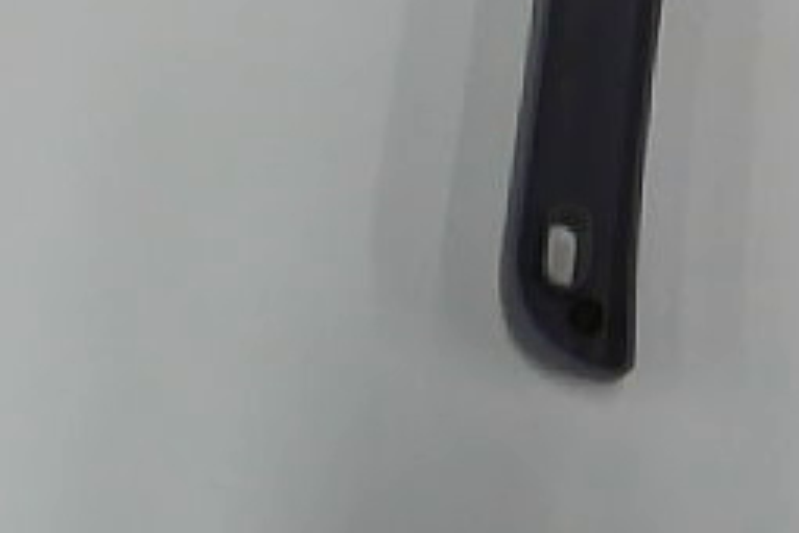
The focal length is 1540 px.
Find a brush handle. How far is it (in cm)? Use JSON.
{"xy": [584, 114], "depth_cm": 36.9}
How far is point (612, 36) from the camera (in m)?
0.38
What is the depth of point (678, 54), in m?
0.39
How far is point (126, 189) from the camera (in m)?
0.36
